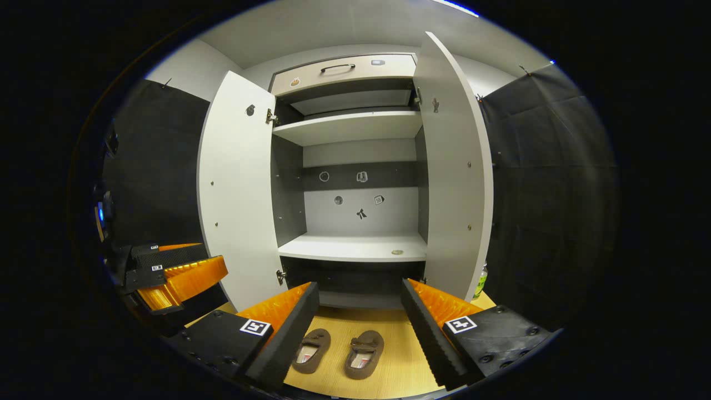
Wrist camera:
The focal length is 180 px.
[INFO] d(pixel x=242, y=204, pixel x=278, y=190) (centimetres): 18.4
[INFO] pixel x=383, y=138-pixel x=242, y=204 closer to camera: pixel x=242, y=204
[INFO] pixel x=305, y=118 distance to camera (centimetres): 74.5
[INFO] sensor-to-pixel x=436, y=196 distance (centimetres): 36.7
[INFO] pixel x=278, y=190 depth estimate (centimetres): 56.5
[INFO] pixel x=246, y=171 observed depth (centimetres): 40.3
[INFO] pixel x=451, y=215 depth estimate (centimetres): 29.2
